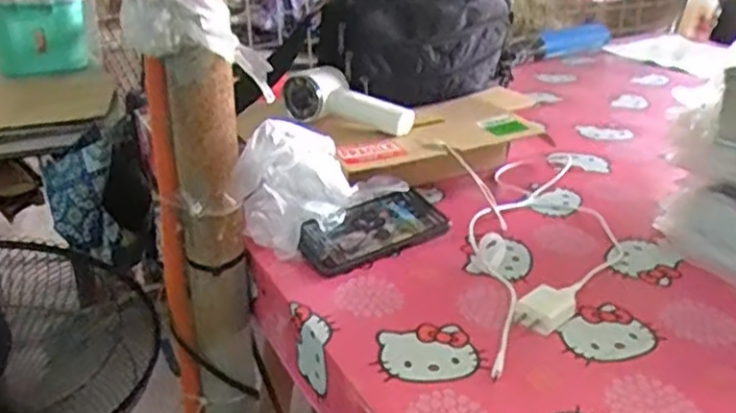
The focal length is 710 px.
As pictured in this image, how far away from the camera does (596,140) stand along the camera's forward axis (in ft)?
3.332

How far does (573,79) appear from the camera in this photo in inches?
52.15

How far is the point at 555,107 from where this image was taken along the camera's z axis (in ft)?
3.785

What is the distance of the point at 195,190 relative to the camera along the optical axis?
65.4cm

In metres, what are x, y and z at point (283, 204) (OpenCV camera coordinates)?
(-0.084, -0.002, 0.711)

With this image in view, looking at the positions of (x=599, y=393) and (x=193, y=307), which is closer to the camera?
(x=599, y=393)

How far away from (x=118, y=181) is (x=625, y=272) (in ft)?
2.575

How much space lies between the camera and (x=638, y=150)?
982 mm

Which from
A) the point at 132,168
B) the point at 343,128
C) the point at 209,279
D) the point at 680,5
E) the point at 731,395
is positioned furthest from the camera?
the point at 680,5

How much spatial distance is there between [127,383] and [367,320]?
46.8cm

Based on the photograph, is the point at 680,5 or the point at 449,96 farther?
the point at 680,5

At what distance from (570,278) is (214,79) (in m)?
0.373

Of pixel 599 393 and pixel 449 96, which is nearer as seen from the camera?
pixel 599 393

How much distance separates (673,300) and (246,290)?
410mm

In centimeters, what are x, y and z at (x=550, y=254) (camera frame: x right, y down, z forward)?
(18.4, 4.8, 72.0)

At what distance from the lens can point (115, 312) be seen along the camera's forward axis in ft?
4.158

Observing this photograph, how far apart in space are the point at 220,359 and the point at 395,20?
440mm

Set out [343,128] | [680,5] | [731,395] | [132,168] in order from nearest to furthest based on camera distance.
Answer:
[731,395]
[343,128]
[132,168]
[680,5]

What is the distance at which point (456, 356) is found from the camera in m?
0.578

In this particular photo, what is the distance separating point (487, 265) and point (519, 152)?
0.968 ft

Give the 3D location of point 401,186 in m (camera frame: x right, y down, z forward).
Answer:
(0.036, -0.021, 0.766)

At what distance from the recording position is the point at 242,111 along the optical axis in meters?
0.832

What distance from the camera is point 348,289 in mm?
669
